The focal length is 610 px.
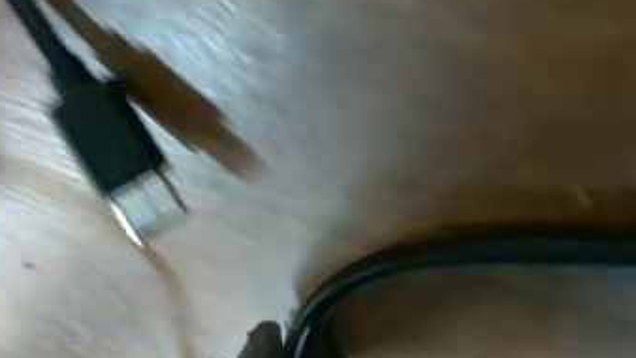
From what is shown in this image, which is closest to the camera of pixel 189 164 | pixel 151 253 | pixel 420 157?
pixel 420 157

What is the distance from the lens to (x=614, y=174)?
0.181 feet

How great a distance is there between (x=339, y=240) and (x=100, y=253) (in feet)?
0.219

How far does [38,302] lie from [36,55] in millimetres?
97

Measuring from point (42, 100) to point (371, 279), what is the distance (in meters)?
0.066

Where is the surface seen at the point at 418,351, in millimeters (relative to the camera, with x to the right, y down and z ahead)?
(14, 24, 87)

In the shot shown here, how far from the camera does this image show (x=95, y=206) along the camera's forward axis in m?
0.116

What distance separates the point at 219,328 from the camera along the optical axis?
0.380 ft

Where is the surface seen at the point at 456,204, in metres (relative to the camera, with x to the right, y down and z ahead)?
(0.015, 0.003, 0.067)

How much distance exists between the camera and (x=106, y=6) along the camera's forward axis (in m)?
0.080

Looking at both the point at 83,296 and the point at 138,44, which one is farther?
the point at 83,296

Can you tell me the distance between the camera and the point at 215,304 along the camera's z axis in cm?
11.1

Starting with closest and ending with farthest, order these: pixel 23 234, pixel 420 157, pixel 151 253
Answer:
1. pixel 420 157
2. pixel 151 253
3. pixel 23 234

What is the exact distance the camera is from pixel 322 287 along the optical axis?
86mm

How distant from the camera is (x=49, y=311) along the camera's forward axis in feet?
0.557

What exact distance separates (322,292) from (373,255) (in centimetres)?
1.1

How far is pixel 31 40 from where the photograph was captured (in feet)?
0.314

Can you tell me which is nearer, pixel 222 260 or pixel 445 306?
pixel 445 306

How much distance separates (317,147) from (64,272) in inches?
3.84

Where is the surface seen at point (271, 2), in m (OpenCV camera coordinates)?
(-0.005, -0.019, 0.065)

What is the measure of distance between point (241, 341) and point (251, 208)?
36 millimetres

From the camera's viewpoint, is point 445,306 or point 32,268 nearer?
point 445,306

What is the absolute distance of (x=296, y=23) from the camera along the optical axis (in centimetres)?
6.5
